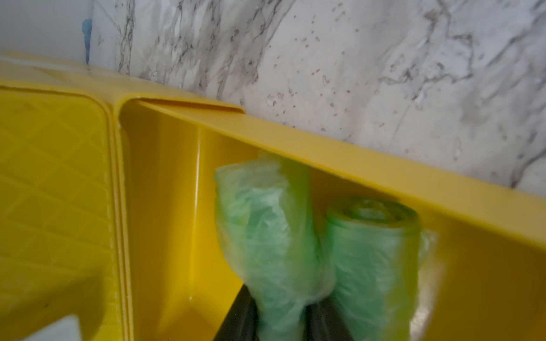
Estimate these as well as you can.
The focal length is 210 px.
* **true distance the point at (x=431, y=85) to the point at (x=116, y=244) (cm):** 14
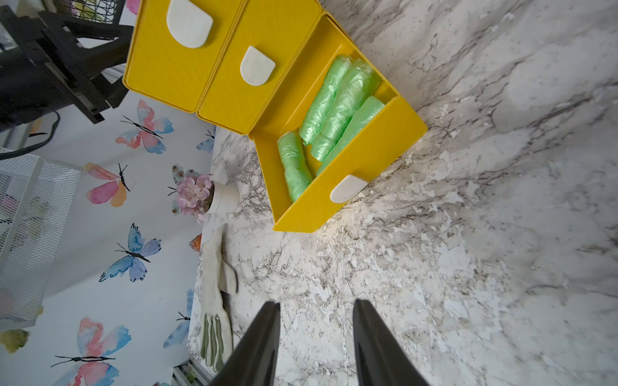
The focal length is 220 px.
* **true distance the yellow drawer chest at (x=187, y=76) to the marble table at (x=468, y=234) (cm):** 32
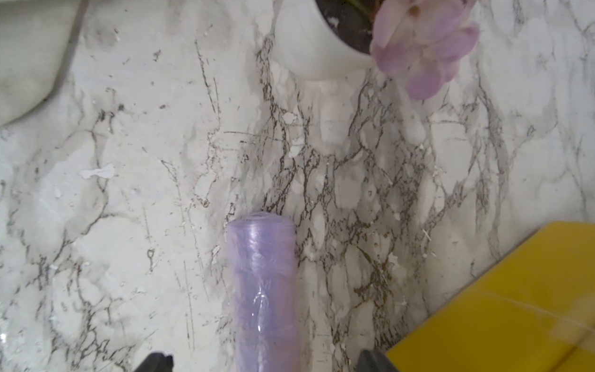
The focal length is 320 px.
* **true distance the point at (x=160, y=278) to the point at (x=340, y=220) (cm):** 12
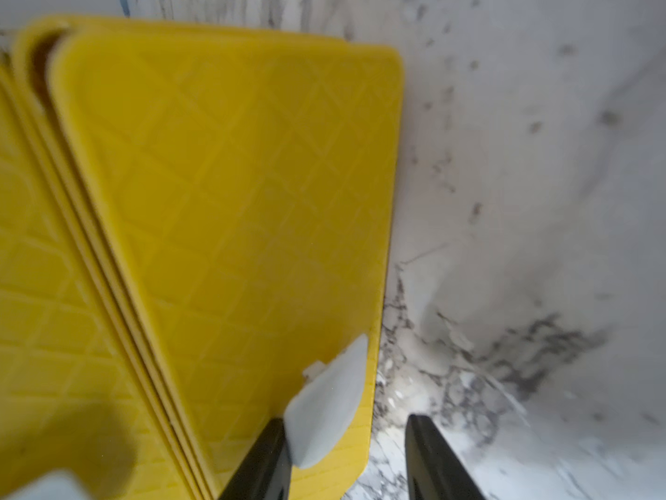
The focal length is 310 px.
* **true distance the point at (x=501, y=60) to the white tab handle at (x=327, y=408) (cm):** 10
